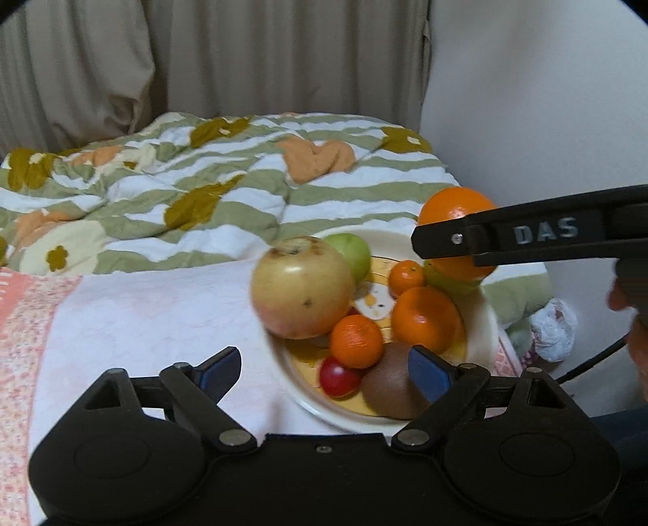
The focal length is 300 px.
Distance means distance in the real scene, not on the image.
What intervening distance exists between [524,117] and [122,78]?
1.354m

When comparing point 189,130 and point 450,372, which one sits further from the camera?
point 189,130

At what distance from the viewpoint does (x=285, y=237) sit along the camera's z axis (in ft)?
1.994

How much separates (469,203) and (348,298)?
0.326 feet

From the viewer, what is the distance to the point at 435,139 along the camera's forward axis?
42.22 inches

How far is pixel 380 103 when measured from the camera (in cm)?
120.0

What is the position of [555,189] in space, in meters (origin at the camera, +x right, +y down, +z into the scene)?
(0.576, -0.232, 0.565)

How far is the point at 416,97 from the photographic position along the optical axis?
1.065 metres

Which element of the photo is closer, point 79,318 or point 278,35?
point 79,318

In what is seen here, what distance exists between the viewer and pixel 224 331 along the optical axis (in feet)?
0.819

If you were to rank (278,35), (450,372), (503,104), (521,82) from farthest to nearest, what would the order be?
(278,35), (503,104), (521,82), (450,372)

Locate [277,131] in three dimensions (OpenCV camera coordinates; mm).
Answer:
(-154, -487, 882)

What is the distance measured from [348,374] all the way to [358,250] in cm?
10.5

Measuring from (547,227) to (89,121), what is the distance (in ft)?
4.754

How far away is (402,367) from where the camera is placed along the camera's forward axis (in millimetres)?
190

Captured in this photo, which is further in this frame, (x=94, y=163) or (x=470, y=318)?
(x=94, y=163)

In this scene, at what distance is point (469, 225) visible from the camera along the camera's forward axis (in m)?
0.097

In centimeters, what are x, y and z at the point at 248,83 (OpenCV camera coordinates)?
(-31.7, -83.4, 103.6)

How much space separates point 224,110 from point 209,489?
139.9 cm

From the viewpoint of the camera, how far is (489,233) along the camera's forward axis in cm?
9.1

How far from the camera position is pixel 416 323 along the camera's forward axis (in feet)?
0.705

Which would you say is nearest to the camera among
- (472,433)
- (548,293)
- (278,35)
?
(472,433)

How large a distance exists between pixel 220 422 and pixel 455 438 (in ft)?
0.189
